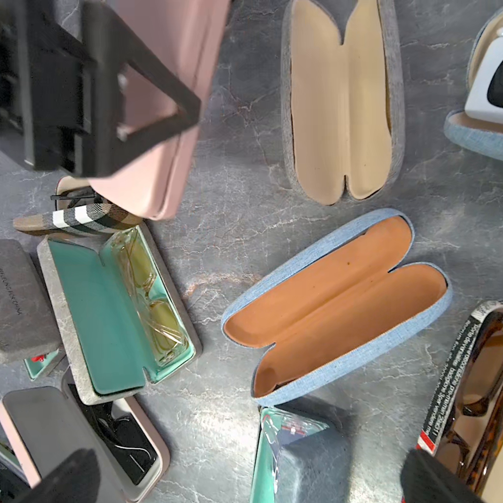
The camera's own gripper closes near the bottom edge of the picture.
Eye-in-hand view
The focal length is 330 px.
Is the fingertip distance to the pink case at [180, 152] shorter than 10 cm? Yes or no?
No
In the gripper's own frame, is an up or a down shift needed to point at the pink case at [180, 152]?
Up
